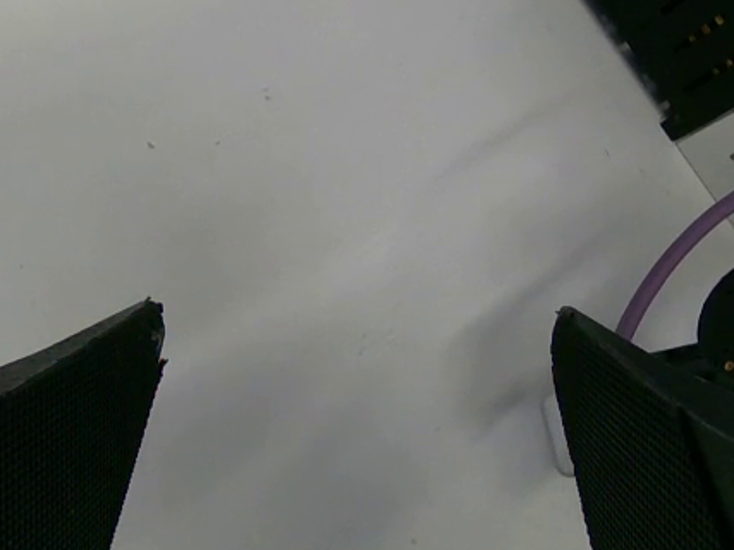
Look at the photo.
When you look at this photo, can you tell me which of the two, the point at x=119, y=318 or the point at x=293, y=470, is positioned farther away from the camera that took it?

the point at x=293, y=470

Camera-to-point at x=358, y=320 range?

0.408m.

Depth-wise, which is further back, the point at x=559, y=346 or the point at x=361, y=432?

The point at x=361, y=432 is further.

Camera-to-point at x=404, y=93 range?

0.467m or so.

